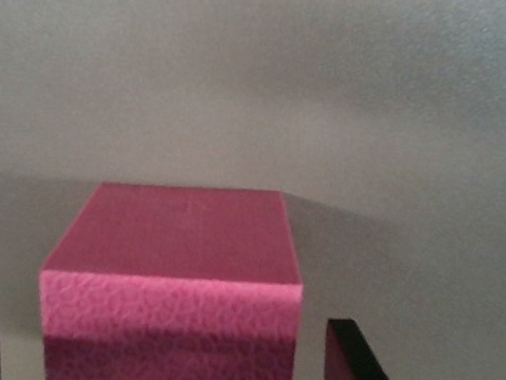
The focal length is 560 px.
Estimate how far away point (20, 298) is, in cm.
19.5
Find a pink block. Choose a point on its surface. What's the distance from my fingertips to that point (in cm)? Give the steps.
Where the fingertips would meet: pixel (163, 345), depth ≈ 16.4 cm
Pink block: pixel (172, 286), depth ≈ 12.4 cm
Forward = object depth - fingertip depth = 12.4 - 16.4 = -4.0 cm
Right of the fingertips ≈ 0.5 cm
Down from the fingertips ≈ -2.9 cm
Total distance = √(forward² + right² + down²) = √((-4.0)² + 0.5² + (-2.9)²) = 5.0 cm
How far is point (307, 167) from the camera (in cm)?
17.6
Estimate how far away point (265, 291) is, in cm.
12.3
